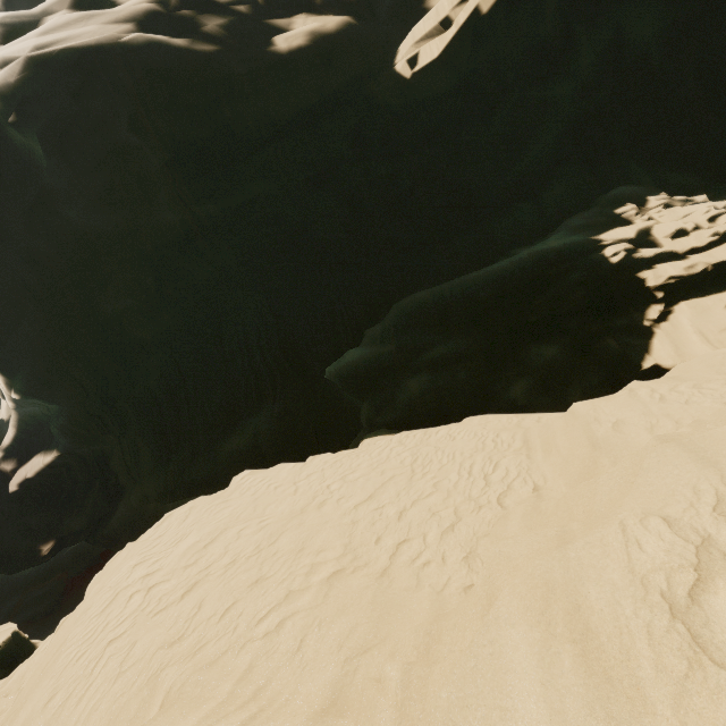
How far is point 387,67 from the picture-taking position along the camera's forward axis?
21.8m

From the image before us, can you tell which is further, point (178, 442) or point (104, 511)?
point (104, 511)

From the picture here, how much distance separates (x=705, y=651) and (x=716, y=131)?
1001 inches

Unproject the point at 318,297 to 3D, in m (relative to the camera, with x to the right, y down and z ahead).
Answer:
(-2.87, -4.18, 23.25)

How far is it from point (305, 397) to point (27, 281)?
21.6 metres

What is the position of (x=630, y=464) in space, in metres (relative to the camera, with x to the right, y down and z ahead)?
(2.68, 1.02, 3.64)

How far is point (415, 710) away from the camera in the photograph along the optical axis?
2.66 meters

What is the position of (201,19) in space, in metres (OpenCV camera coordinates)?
(-10.47, -22.23, 23.52)

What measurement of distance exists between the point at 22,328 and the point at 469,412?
30830mm

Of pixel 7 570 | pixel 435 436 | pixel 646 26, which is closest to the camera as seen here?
pixel 435 436

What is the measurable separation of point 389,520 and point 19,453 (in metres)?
40.3

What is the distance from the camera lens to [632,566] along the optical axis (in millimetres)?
2486

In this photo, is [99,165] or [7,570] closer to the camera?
[99,165]

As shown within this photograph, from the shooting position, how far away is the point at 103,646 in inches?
248

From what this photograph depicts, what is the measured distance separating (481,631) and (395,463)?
774 centimetres

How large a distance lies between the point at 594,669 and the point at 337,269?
22.3 metres

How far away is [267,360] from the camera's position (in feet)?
79.9

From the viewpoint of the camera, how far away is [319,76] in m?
22.2

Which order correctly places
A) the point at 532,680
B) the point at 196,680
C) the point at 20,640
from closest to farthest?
the point at 532,680, the point at 196,680, the point at 20,640

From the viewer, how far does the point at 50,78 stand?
68.2ft

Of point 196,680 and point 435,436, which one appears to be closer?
point 196,680

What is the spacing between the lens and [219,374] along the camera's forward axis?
2552 cm

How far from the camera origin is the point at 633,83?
18.2 meters
